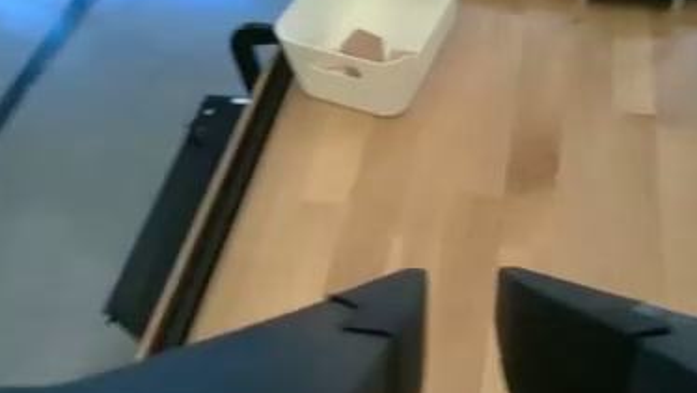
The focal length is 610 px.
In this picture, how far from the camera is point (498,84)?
about 0.638 metres
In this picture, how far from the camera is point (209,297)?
about 0.544 metres
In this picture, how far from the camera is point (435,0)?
about 0.673 metres
